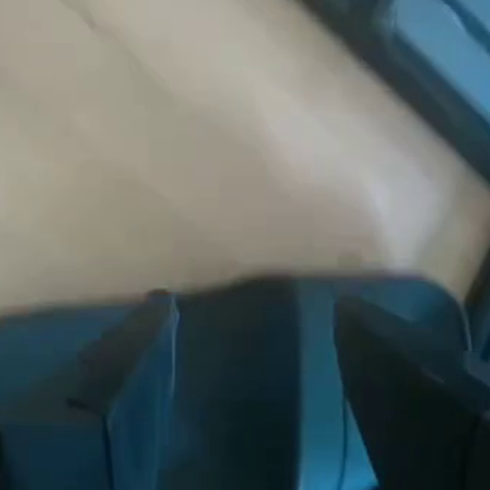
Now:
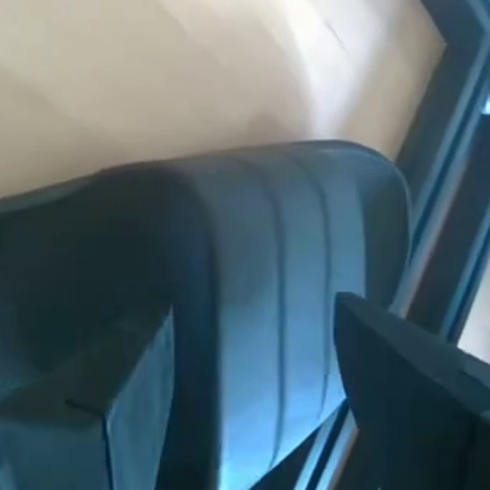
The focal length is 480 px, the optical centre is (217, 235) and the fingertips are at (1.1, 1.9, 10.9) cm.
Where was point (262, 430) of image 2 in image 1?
[330, 468]
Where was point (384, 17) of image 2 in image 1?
[445, 189]
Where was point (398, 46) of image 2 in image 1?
[461, 211]
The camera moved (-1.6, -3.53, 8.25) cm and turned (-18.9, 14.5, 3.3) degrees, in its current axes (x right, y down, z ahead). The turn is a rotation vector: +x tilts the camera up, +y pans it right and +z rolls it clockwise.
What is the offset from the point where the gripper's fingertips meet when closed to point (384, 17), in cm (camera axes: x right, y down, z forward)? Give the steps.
In image 1: (445, 189)
Lens distortion: small
Corrected for the turn = (445, 189) rotated by (18.9, -14.5, -3.3) degrees = (315, 18)
Disparity in x = 315 - 384 = -69 px
Pixels from centre = 315 - 217 = 98 px
Depth = (focal length * move right - pixels from centre * move ahead) / disparity = (480 * (-1.6) - 98 * 8.25) / (-69) = (-768 - 808.5) / (-69) = -1576.5 / (-69) = 22.8 cm
Right of the camera = (x - centre x) * depth / focal length = (384 - 217) * 22.8 / 480 = 7.9 cm
Down from the camera = (y - centre y) * depth / focal length = (17 - 235) * 22.8 / 480 = -10.4 cm
From the fingertips = (right, down, depth) - fingertips = (7.9, -10.4, 22.8) - (1.1, 1.9, 10.9) = (6.8, -12.3, 11.9) cm
Between the fingers? no
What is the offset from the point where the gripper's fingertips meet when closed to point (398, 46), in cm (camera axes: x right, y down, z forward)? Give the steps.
In image 1: (461, 211)
Lens distortion: small
Corrected for the turn = (461, 211) rotated by (18.9, -14.5, -3.3) degrees = (328, 42)
Disparity in x = 328 - 398 = -70 px
Pixels from centre = 328 - 217 = 111 px
Depth = (focal length * move right - pixels from centre * move ahead) / disparity = (480 * (-1.6) - 111 * 8.25) / (-70) = (-768 - 915.75) / (-70) = -1683.75 / (-70) = 24.1 cm
Right of the camera = (x - centre x) * depth / focal length = (398 - 217) * 24.1 / 480 = 9.1 cm
Down from the camera = (y - centre y) * depth / focal length = (46 - 235) * 24.1 / 480 = -9.5 cm
From the fingertips = (right, down, depth) - fingertips = (9.1, -9.5, 24.1) - (1.1, 1.9, 10.9) = (8.0, -11.4, 13.2) cm
Between the fingers? no
